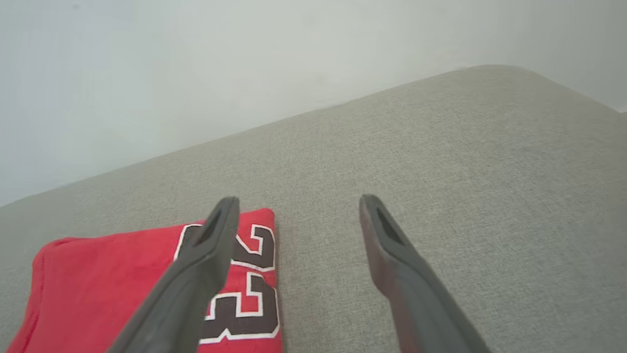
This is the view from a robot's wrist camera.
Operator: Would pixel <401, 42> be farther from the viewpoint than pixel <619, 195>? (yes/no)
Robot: Yes.
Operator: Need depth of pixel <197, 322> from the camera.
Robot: 7.2 cm.
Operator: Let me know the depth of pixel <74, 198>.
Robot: 43.3 cm.
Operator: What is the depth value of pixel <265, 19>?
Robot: 54.9 cm.
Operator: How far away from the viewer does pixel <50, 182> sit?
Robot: 69.0 cm.
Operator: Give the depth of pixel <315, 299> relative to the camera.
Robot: 21.4 cm.
